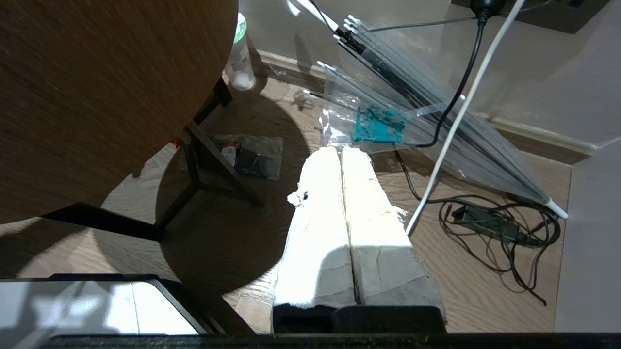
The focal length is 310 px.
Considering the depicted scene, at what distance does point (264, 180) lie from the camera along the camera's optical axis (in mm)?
696

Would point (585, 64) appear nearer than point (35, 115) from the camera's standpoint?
No

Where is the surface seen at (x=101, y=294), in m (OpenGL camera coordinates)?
(-0.263, -0.149, -0.391)

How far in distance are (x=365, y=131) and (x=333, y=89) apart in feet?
0.323

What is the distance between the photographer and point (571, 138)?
0.621m

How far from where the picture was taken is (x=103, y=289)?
393mm

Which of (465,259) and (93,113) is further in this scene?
(465,259)

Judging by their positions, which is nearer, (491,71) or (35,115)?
(35,115)

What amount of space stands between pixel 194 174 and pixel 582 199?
0.806 meters

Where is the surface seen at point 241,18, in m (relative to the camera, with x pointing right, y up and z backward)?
(-0.138, 0.322, -0.628)

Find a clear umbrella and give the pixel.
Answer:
(427, 111)

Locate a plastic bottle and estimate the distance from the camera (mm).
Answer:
(240,63), 719 mm

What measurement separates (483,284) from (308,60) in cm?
59.9

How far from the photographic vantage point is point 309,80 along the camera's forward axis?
2.466 feet

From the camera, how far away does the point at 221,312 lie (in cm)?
62.2

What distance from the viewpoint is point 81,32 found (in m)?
0.155

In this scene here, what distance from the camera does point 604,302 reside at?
506 millimetres

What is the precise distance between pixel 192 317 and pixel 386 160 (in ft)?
1.603

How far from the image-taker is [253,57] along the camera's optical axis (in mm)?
755
